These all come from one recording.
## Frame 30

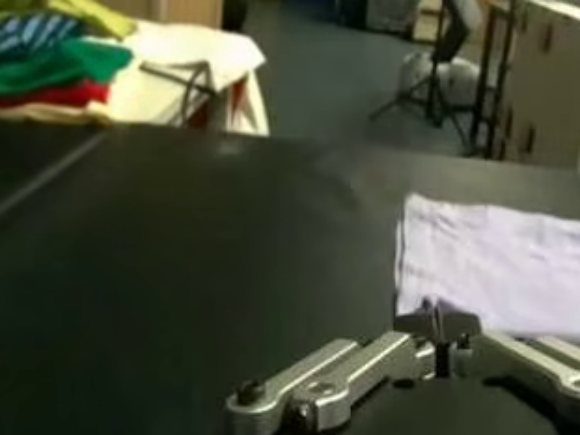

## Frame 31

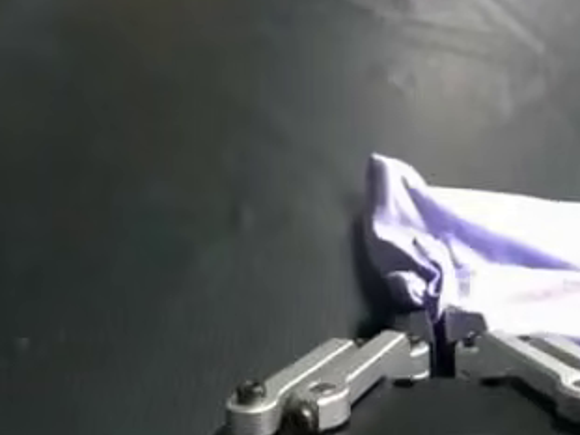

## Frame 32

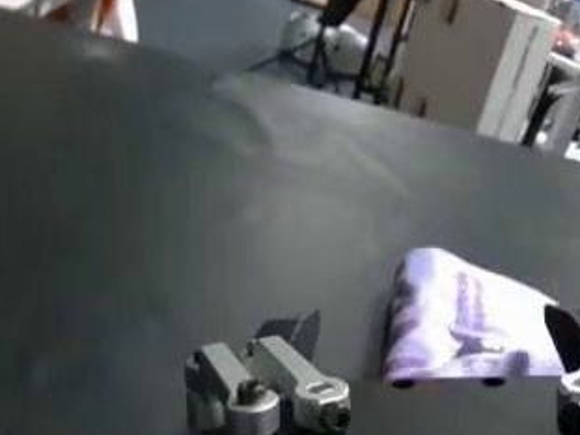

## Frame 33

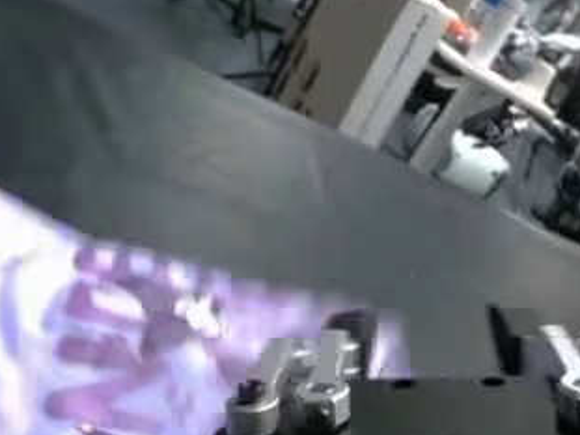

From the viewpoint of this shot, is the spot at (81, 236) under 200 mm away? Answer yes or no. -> No
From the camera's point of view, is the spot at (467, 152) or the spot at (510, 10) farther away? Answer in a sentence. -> The spot at (467, 152) is the farther one.
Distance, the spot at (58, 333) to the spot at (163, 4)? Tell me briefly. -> Close to 3102 mm.
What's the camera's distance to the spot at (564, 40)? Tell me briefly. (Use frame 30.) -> Estimated at 1427 mm.
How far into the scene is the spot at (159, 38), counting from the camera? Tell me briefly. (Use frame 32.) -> 3410 mm from the camera.
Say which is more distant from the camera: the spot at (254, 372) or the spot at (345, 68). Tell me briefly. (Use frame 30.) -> The spot at (345, 68), by depth.
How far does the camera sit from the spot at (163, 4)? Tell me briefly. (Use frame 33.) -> 3145 mm, roughly.
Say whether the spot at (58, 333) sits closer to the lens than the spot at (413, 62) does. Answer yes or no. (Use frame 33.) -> Yes
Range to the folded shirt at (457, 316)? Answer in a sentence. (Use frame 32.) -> The camera is 251 mm from the folded shirt at (457, 316).
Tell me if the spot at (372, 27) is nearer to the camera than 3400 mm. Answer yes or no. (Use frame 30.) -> No
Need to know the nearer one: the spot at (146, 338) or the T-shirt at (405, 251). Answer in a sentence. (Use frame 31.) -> It's the spot at (146, 338).
